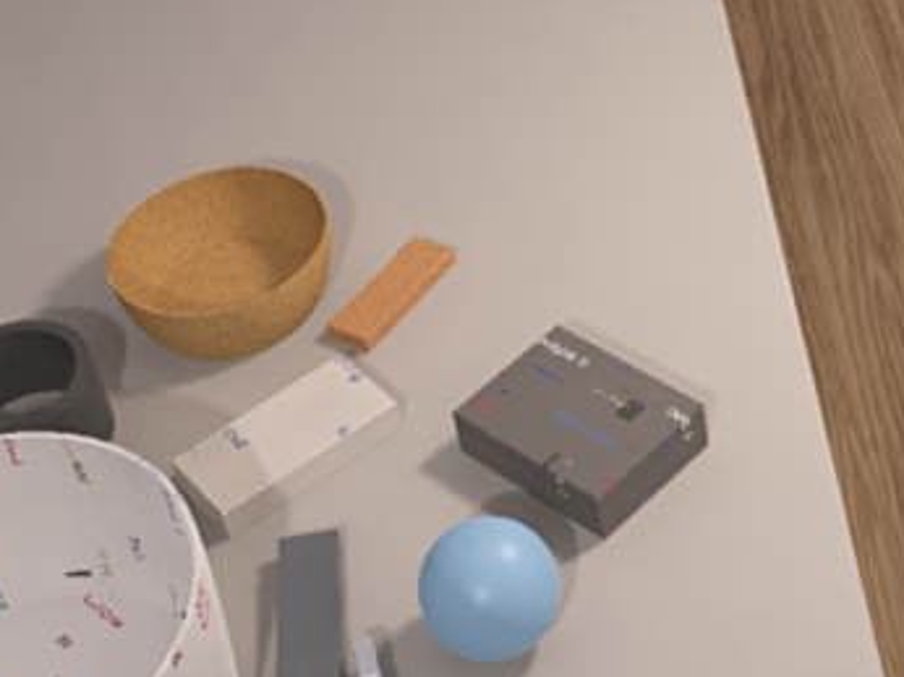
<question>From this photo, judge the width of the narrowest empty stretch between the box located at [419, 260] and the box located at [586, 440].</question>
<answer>around 0.096 meters</answer>
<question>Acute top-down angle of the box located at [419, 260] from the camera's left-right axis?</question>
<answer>around 54°</answer>
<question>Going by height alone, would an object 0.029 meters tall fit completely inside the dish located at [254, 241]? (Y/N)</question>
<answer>Y</answer>
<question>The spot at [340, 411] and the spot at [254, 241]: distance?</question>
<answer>around 0.181 meters</answer>
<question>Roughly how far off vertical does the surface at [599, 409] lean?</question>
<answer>around 90°</answer>
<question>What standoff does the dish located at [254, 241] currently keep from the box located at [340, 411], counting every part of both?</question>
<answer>around 0.042 meters</answer>
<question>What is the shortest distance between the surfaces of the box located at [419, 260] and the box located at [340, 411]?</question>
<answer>around 0.020 meters</answer>
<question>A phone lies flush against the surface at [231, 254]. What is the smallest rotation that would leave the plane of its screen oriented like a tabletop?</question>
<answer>around 1°</answer>
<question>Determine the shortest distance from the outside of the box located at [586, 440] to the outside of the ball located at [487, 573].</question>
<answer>around 0.040 meters</answer>
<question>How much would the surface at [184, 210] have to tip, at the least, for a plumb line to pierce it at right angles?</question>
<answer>around 78°</answer>
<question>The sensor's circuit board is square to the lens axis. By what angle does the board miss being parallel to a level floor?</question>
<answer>around 48°</answer>
